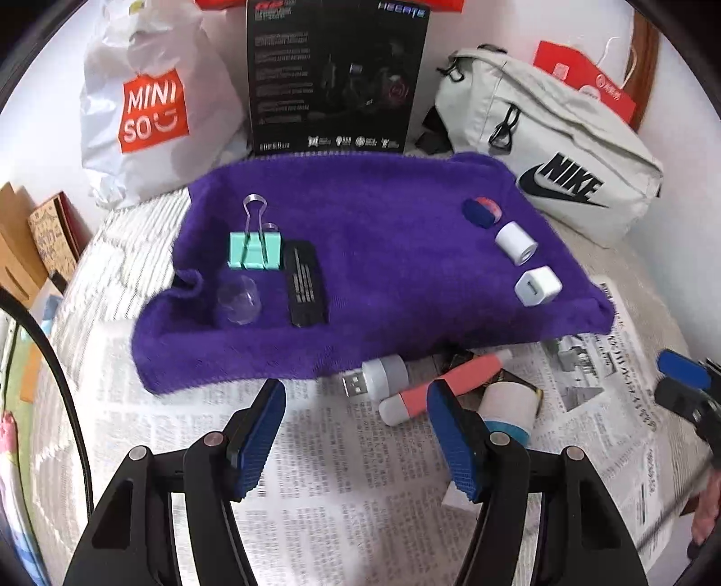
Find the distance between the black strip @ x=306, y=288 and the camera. Roughly 17.9 cm from the viewpoint.
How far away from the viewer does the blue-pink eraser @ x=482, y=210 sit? It's about 24.3 cm away.
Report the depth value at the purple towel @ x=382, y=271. 20.7 cm.
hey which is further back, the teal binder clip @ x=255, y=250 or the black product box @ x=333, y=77 The black product box is the more distant one.
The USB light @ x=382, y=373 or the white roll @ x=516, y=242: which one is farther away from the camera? I'd go with the white roll.
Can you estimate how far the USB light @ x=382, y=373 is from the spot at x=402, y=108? Looks like 33.4 cm.
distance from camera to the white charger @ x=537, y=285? That's 18.3 cm.
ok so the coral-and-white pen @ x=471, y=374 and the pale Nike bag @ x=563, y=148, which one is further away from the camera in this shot The farther one is the pale Nike bag.
